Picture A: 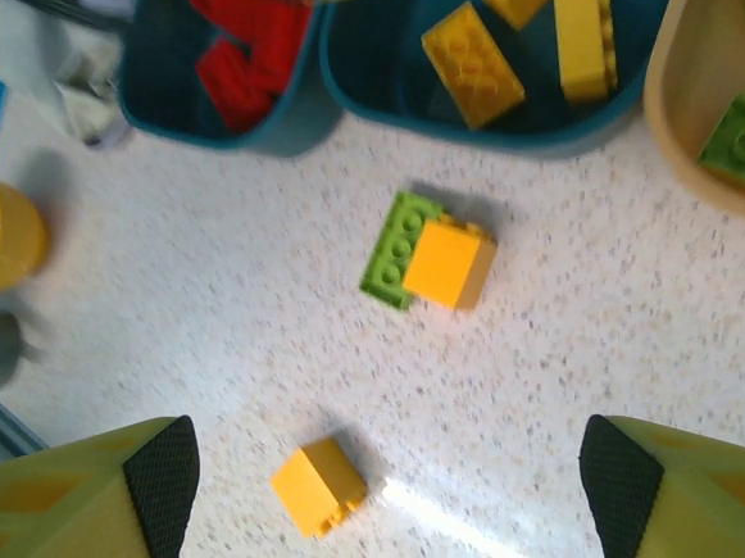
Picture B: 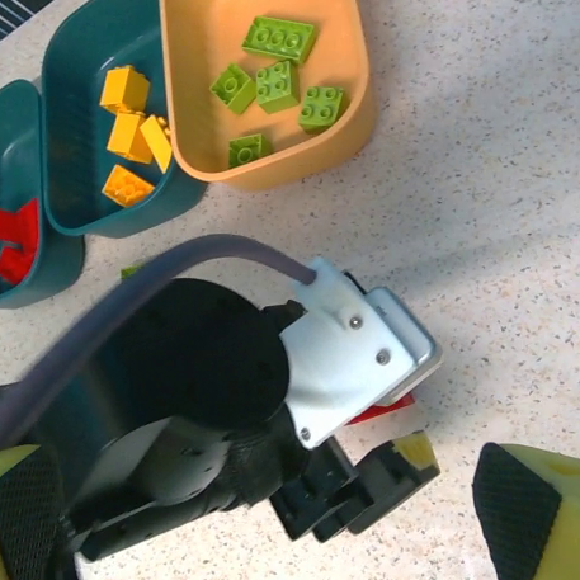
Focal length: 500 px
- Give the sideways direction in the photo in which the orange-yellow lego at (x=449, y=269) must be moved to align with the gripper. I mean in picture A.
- left
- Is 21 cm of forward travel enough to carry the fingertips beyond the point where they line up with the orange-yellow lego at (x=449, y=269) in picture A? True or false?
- true
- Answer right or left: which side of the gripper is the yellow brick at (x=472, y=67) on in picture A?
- right
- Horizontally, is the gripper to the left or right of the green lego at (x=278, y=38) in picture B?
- left
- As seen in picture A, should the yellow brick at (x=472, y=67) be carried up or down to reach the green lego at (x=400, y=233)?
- down
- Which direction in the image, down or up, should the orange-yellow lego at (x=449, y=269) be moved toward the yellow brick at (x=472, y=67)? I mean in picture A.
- up
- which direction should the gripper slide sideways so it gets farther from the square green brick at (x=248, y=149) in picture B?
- right
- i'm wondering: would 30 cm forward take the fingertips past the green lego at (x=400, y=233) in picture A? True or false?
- true
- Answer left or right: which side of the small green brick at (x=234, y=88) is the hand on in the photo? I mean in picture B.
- right
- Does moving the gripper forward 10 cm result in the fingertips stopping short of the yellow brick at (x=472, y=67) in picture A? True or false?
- true
